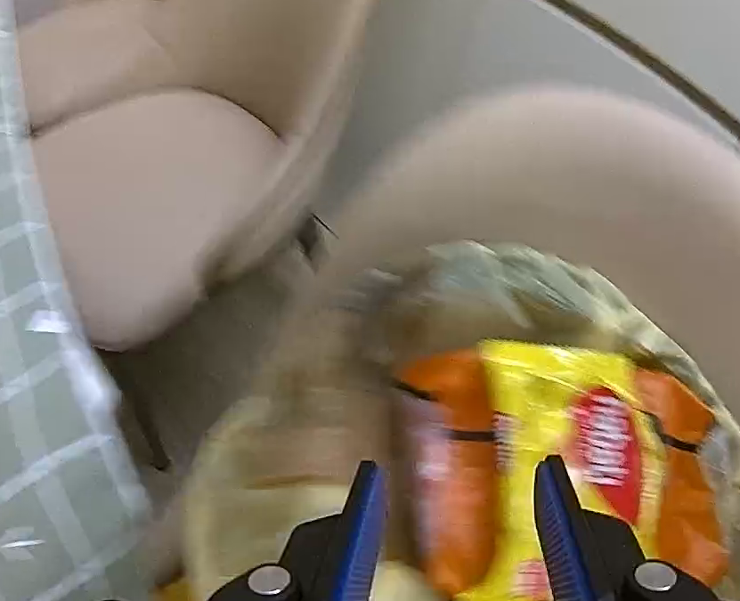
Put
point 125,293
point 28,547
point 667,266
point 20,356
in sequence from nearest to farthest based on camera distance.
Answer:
point 28,547 < point 20,356 < point 667,266 < point 125,293

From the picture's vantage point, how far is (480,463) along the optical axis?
19.0 cm

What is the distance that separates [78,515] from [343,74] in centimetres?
61.8

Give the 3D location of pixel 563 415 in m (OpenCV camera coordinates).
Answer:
(0.075, 0.045, 0.200)

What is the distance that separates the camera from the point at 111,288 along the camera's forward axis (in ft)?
2.184

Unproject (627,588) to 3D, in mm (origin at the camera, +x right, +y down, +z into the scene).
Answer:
(37, 42, 65)

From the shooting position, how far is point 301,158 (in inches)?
27.66

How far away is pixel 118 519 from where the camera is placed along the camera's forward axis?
8.00 inches

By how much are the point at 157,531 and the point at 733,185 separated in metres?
0.325

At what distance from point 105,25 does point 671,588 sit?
1.288 meters

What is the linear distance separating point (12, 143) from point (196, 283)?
39.9 centimetres

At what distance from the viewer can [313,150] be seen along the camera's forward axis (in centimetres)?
70.7

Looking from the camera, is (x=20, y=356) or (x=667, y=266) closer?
(x=20, y=356)

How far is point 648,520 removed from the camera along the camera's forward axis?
18.7cm

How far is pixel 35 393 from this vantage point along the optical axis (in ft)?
0.709

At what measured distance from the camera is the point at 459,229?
0.894ft

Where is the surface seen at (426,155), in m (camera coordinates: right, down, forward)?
(0.028, -0.076, 0.276)

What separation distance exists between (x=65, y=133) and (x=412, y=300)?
2.833 feet

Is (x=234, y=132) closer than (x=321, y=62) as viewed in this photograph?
No

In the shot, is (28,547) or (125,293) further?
(125,293)

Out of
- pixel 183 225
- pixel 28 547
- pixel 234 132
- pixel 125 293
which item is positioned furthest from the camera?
pixel 234 132

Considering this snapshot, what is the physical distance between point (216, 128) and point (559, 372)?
2.613 feet

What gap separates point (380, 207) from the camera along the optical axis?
292mm
